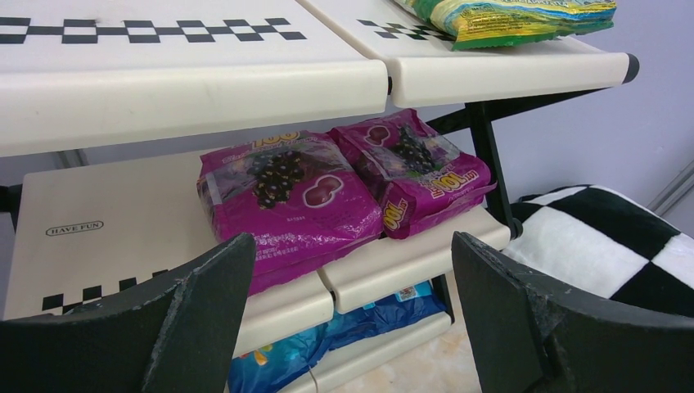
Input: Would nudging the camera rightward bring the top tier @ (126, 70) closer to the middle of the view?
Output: no
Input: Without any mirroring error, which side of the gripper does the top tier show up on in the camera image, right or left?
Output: left
